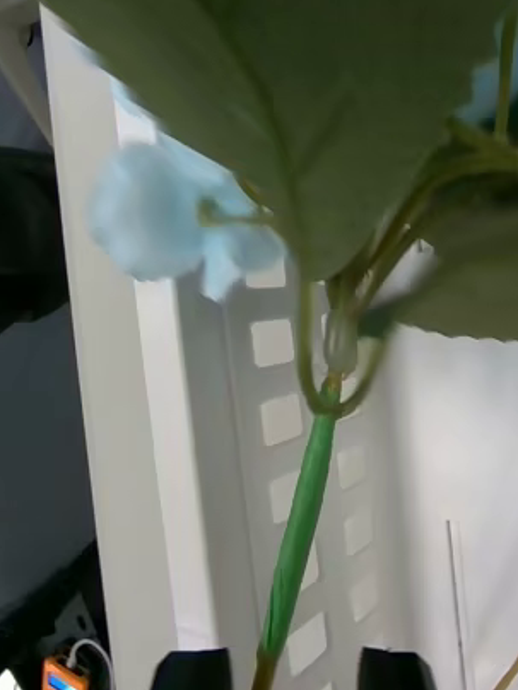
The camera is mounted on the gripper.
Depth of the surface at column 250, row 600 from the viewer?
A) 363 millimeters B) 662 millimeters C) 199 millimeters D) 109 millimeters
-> C
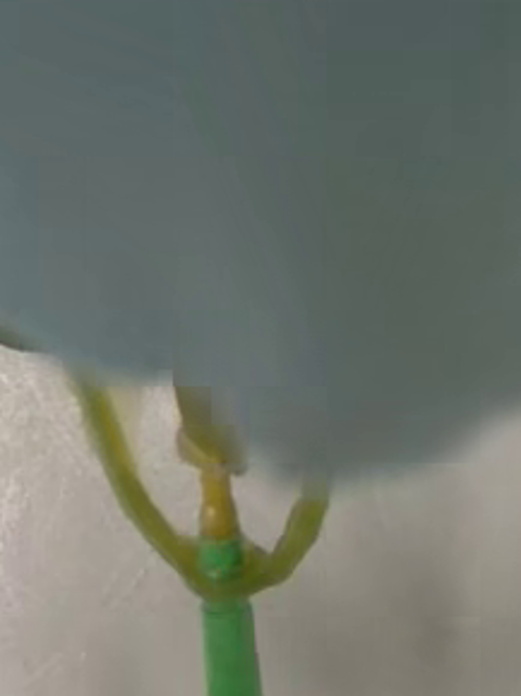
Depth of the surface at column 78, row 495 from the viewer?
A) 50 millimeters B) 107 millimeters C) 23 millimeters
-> B
